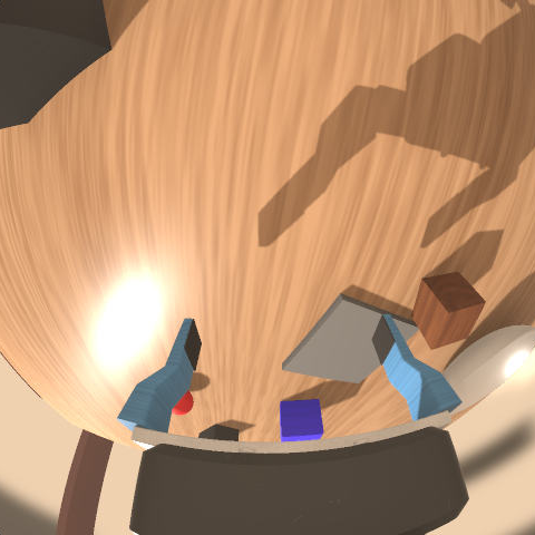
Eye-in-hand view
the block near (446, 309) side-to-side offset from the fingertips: right: 3.8 in
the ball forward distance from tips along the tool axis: 0.4 in
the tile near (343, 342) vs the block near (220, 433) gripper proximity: the tile
